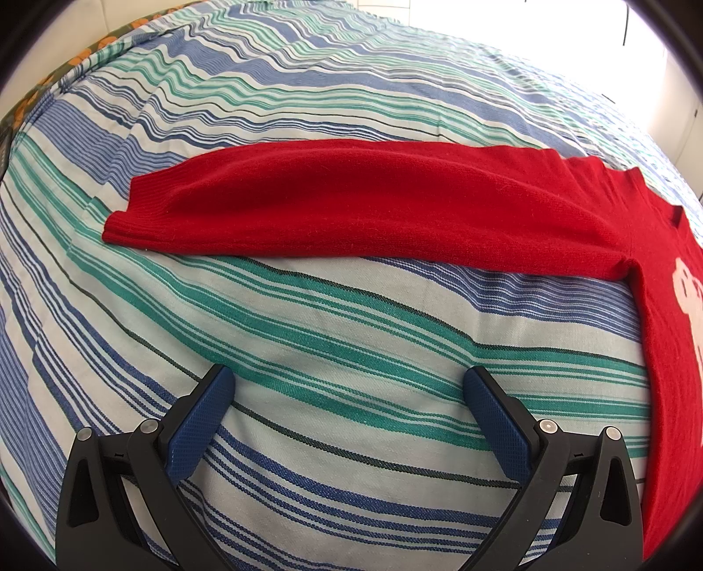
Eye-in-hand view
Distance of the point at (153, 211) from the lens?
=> The camera is 0.130 meters from the point at (153, 211).
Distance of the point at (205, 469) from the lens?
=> The camera is 0.068 meters from the point at (205, 469).
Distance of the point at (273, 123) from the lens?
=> The camera is 0.179 meters from the point at (273, 123).
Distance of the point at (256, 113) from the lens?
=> The camera is 0.191 meters from the point at (256, 113).
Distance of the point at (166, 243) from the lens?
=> The camera is 0.118 meters from the point at (166, 243).
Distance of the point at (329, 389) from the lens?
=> The camera is 0.083 meters from the point at (329, 389).
